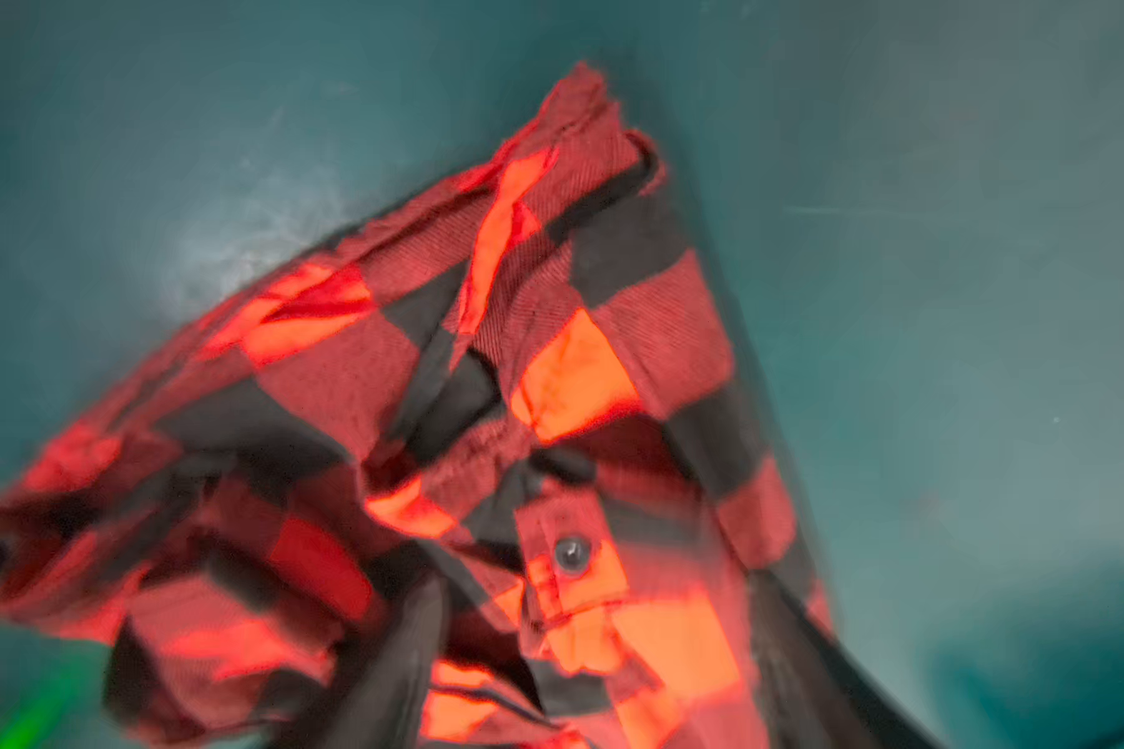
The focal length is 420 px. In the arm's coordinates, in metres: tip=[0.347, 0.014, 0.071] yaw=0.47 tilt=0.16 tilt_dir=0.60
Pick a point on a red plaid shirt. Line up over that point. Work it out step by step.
Red plaid shirt: pixel (426, 490)
Going straight down, the gripper lands at: (570, 480)
Offset right in the image: about -0.042 m
Offset up in the image: about 0.003 m
Image right, in the arm's axes = (cos(yaw), sin(yaw)) = (cos(0.47), sin(0.47)) = (0.892, 0.453)
Image up, in the arm's axes = (-sin(yaw), cos(yaw)) = (-0.453, 0.892)
Move = offset right * image right + offset up * image up = -0.042 * (0.892, 0.453) + 0.003 * (-0.453, 0.892) = (-0.039, -0.016) m
Target = tip + move = (0.347, 0.014) + (-0.039, -0.016) = (0.308, -0.002) m
Distance to move = sqrt((-0.039)^2 + (-0.016)^2) = 0.042 m
Lined up before moving (within 0.02 m)? 0.042 >= 0.02, so no
